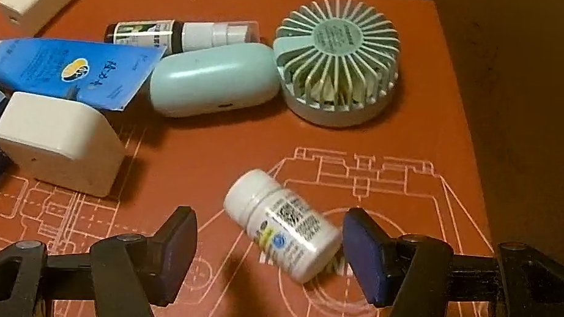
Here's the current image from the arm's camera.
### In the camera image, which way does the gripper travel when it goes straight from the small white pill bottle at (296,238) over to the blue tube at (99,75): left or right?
left

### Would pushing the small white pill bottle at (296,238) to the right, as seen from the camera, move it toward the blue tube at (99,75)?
no

